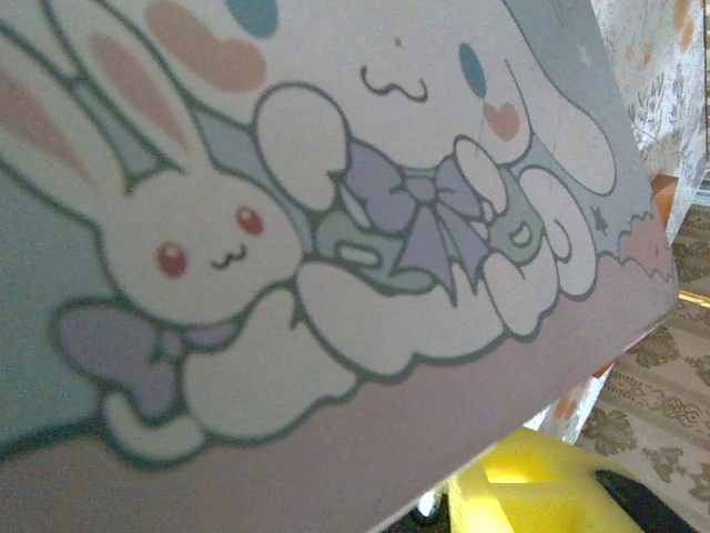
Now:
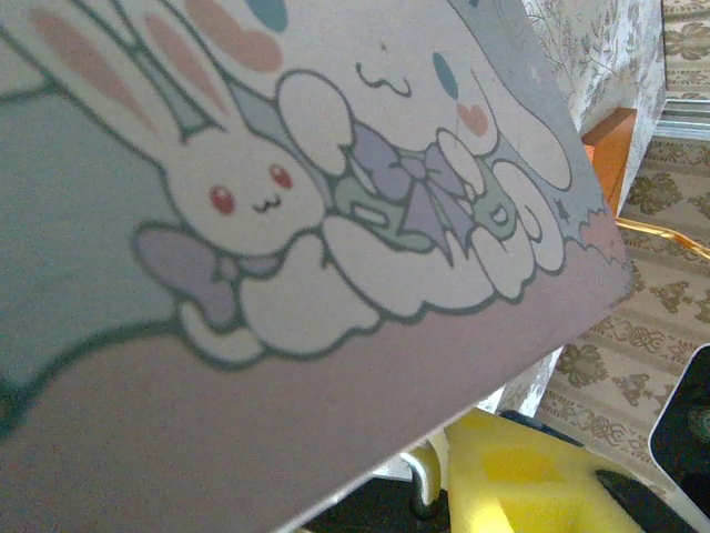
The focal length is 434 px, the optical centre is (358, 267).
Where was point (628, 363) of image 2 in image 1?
[660, 435]
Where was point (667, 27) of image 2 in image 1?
[708, 101]
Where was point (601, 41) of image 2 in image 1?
[646, 111]
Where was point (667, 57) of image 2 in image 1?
[708, 129]
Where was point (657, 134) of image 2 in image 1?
[696, 203]
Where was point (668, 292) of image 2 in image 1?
[704, 364]
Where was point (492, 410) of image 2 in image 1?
hidden
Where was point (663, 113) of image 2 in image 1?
[703, 183]
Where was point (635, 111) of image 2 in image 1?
[676, 179]
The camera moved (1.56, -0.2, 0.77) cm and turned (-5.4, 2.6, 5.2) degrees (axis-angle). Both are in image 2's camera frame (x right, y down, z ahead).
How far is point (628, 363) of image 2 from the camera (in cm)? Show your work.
In image 1: (660, 435)
Lens distortion: small
With the camera's turn undone = (660, 435) rotated by (5.4, -2.6, -5.2) degrees = (635, 360)
Parallax in x = 635 - 628 = 7 px, too small to triangulate
Estimated depth ≈ 61.4 cm
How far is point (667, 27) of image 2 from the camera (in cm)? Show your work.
In image 1: (708, 101)
Lens distortion: small
With the camera's turn undone = (708, 101) rotated by (5.4, -2.6, -5.2) degrees = (673, 28)
Parallax in x = 673 - 667 = 6 px, too small to triangulate
Estimated depth ≈ 51.8 cm
